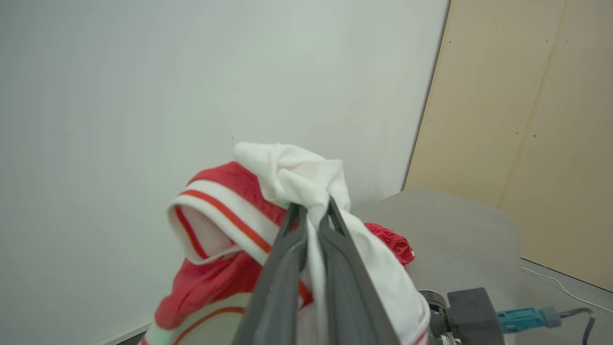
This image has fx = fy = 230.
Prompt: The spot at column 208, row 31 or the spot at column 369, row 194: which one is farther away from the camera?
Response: the spot at column 369, row 194

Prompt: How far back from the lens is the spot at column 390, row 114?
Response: 129.5 centimeters

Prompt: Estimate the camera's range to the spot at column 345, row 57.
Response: 91.5 centimeters

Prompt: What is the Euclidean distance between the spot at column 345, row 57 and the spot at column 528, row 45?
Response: 85.3 centimeters

